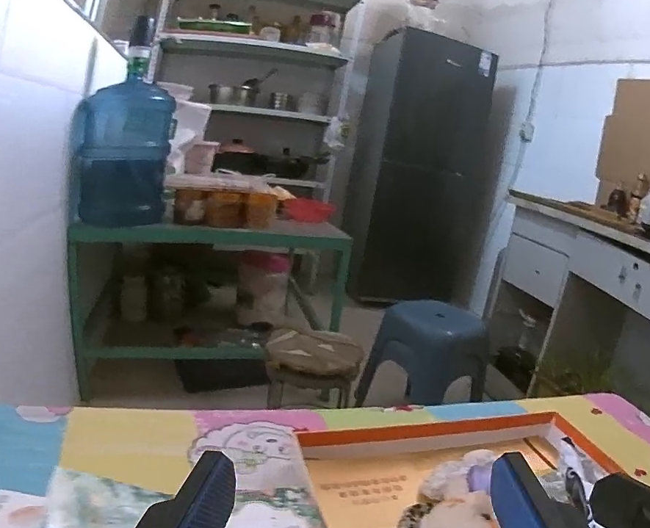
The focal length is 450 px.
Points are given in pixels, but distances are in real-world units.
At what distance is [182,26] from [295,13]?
0.715m

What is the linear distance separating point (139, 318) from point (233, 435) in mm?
1589

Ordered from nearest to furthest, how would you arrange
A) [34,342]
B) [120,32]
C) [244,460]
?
1. [244,460]
2. [34,342]
3. [120,32]

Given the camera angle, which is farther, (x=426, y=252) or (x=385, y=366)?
(x=426, y=252)

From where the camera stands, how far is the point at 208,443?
1.239 feet

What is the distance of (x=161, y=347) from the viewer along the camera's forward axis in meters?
1.364

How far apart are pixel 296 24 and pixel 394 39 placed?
617 millimetres

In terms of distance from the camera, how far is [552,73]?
2.024m

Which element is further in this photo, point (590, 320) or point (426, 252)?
point (426, 252)

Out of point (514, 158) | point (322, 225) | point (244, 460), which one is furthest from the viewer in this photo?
point (514, 158)

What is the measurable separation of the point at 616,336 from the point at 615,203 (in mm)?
568

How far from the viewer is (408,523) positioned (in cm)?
25.3

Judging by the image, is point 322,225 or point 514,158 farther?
point 514,158

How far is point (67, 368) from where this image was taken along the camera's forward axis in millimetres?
1108

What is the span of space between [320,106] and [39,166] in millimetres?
1910

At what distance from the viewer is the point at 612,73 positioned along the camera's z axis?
5.385 feet

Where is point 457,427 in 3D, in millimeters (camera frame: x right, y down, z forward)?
(128, 156, 405)

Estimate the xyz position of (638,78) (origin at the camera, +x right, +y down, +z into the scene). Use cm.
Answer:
(130.0, -87.4, 149.8)

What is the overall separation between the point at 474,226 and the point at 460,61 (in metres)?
0.951

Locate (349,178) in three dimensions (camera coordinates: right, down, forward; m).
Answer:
(0.136, -0.509, 2.650)

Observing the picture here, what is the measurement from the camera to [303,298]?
1.816 m

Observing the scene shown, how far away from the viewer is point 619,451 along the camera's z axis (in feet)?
1.379

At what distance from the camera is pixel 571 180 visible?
190.0 centimetres
